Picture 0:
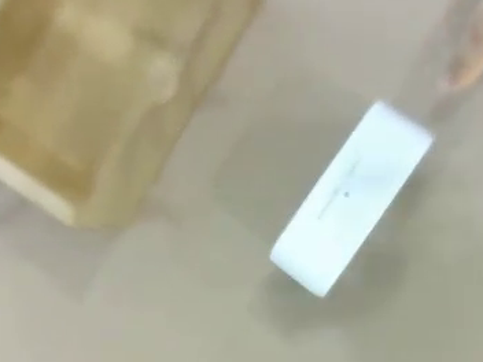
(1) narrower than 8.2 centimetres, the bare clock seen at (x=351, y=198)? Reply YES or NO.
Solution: YES
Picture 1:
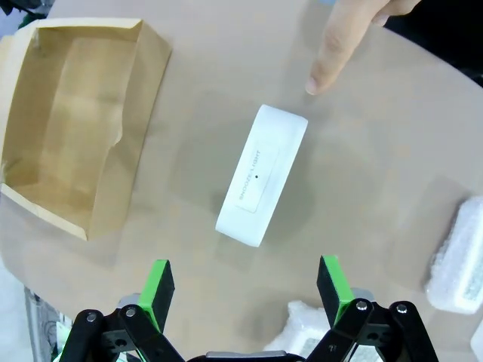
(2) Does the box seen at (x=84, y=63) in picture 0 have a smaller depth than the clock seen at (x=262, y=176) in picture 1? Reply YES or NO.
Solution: NO
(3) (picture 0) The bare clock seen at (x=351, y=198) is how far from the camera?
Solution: Approx. 32.3 centimetres
